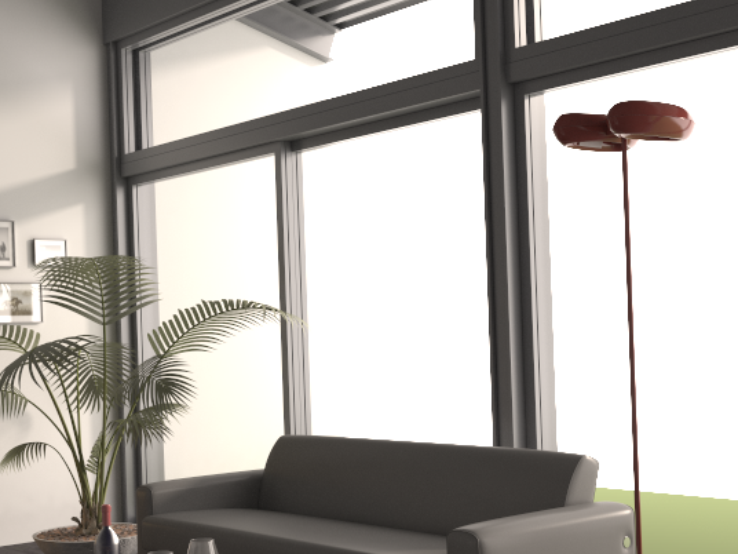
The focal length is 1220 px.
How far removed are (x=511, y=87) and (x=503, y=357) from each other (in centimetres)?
115

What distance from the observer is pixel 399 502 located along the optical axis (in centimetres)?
499

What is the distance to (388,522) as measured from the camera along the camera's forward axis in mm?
5015

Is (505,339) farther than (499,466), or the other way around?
(505,339)

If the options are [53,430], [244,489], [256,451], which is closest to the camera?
[244,489]

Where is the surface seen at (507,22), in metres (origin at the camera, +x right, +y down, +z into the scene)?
(0.58, -1.07, 5.27)

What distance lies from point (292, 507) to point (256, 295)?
3091 mm

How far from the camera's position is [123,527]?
6463 mm

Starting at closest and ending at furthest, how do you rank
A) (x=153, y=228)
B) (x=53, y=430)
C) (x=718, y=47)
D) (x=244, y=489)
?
(x=718, y=47) → (x=244, y=489) → (x=53, y=430) → (x=153, y=228)

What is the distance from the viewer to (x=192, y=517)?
513cm

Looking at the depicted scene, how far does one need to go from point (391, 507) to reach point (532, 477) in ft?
2.37

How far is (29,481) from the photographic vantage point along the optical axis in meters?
7.17

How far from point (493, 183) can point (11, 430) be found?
3474 millimetres

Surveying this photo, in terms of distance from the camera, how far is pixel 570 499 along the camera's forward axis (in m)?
4.42

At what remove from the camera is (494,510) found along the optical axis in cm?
462

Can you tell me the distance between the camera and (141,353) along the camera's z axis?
24.9 ft

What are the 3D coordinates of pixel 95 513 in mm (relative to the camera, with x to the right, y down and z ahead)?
(-1426, 1233, 6245)

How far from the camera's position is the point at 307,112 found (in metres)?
6.26

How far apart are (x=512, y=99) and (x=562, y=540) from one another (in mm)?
2010

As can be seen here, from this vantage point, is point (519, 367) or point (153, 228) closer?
point (519, 367)

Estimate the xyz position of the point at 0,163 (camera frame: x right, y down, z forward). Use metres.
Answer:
(-2.20, -0.68, 7.18)

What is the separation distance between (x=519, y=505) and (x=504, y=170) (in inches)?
57.8
